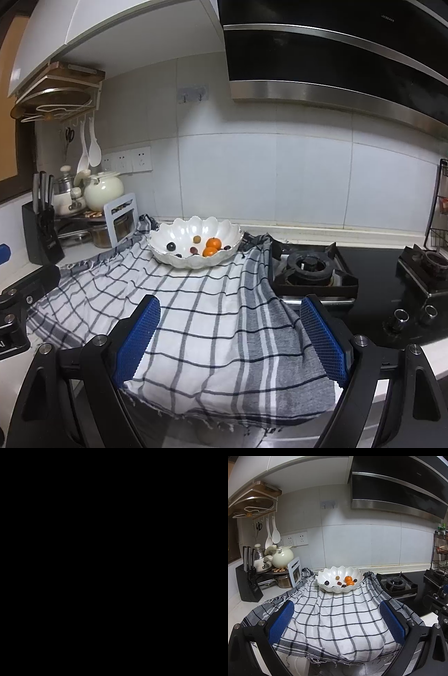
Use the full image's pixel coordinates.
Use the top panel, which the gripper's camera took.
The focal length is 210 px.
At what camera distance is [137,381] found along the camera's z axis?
0.25 meters

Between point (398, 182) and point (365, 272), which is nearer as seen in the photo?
point (365, 272)

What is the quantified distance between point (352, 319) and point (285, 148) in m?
0.53

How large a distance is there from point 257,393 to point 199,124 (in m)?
0.73

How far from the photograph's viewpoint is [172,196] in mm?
767

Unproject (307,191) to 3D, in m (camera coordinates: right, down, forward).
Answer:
(0.280, -0.111, 0.672)

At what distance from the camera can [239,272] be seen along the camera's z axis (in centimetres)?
54.3

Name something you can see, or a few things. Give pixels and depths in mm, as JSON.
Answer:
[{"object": "gas hob", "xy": [313, 269], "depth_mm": 469}, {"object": "bowl", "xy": [175, 235], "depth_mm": 703}]

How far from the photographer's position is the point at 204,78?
59.3cm

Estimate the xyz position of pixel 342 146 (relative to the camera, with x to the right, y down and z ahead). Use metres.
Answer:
(0.387, -0.265, 0.593)

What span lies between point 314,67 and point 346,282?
0.55m

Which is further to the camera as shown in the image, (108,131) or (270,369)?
(108,131)

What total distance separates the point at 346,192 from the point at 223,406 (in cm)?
70.5

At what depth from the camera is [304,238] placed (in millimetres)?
711

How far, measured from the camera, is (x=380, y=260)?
54.2 centimetres

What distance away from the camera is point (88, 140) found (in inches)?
25.21

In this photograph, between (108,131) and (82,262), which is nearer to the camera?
(82,262)

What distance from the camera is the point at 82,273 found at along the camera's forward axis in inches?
20.89
